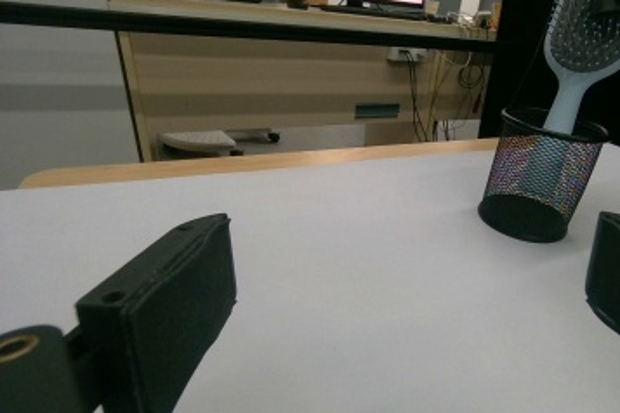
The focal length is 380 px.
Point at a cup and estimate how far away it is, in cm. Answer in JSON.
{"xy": [546, 158], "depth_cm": 29.5}
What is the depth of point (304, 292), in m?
0.238
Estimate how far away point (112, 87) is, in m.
1.110
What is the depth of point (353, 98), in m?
1.534
